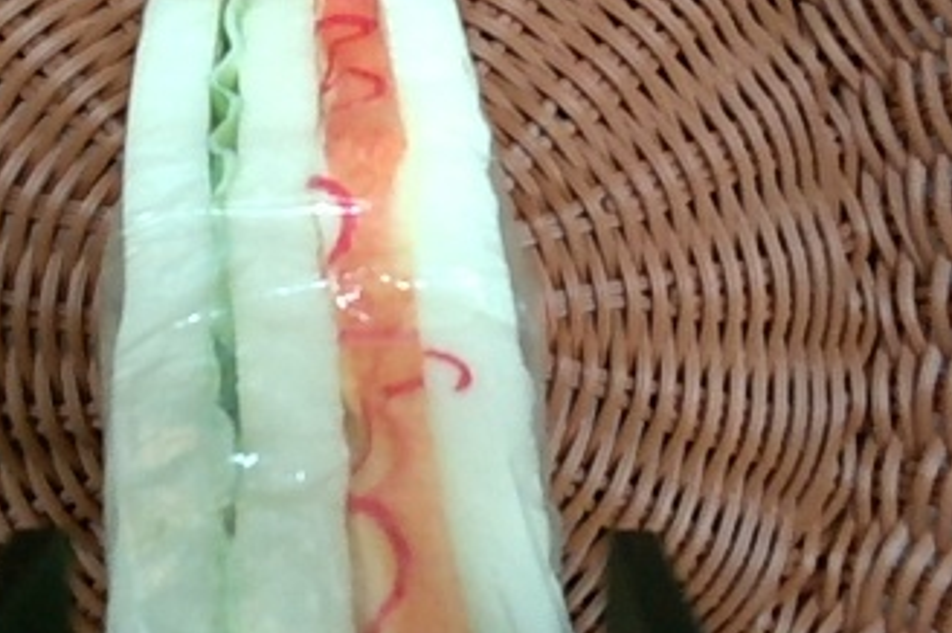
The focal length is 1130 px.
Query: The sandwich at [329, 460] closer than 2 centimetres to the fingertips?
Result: No.
